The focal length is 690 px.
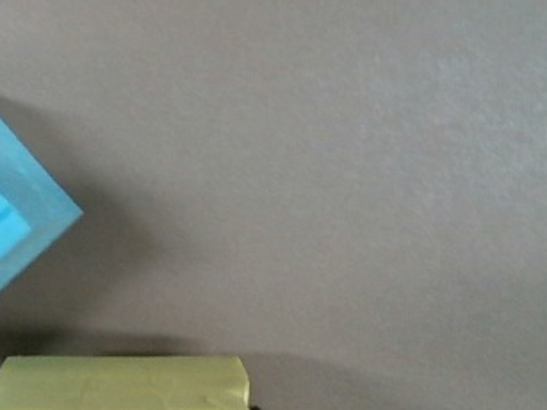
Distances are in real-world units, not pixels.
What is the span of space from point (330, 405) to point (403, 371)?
1.00 inches

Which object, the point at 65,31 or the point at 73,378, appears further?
the point at 65,31

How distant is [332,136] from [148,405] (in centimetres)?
11.3

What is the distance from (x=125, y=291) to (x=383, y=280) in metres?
0.083

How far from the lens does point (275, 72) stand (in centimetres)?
22.2

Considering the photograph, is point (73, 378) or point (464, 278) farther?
point (464, 278)

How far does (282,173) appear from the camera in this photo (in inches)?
8.80

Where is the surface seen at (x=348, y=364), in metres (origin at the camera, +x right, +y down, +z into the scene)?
(0.023, 0.051, 0.228)

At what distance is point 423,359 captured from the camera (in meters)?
0.229

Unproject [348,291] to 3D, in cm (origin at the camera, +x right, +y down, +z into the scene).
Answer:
(2.3, 2.7, 22.7)

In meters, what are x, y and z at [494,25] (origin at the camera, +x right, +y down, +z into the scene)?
(0.068, -0.056, 0.225)

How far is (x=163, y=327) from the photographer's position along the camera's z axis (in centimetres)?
22.4

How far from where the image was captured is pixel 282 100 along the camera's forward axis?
222 millimetres

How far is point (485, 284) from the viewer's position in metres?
0.229

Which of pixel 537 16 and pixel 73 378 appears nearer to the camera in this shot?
pixel 73 378

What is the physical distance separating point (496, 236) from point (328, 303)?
0.183 ft

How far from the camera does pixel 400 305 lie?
0.228 meters

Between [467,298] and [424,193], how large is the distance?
1.40 inches

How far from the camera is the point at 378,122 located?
224 mm

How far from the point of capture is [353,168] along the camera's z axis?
22.5cm
